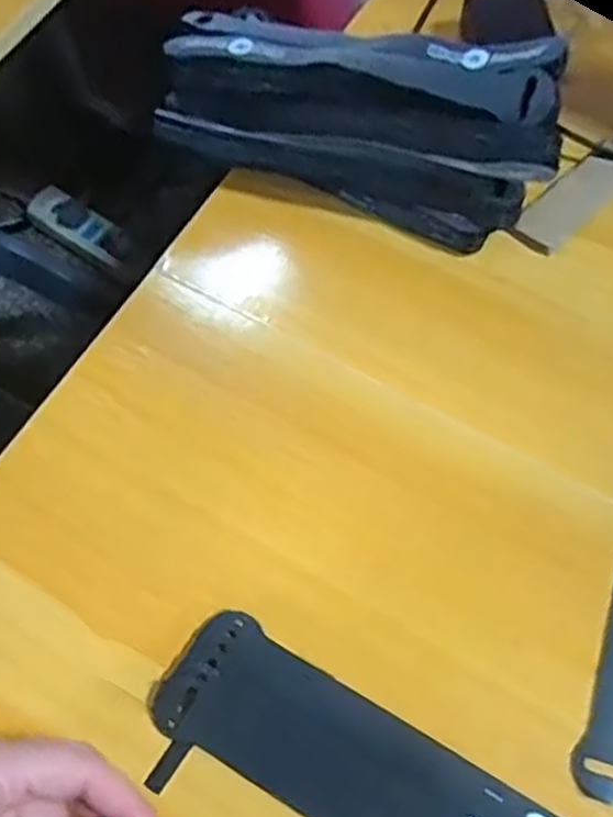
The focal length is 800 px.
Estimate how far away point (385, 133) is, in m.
0.402
